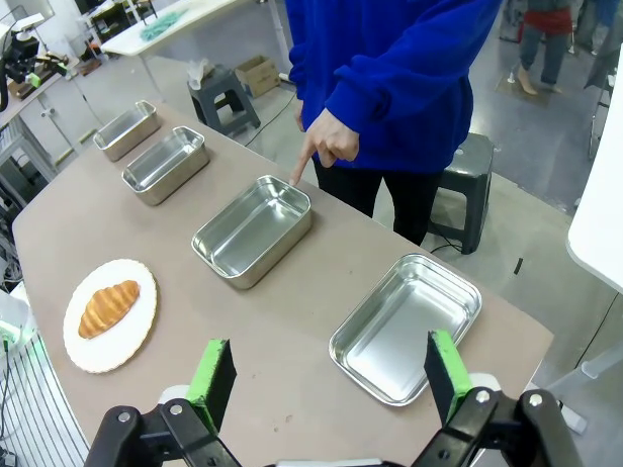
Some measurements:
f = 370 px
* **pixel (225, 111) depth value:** 85.6 in
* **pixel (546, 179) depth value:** 59.1 in
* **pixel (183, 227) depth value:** 27.0 in
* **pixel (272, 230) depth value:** 24.4 in
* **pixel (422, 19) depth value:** 17.1 in
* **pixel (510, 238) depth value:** 55.0 in
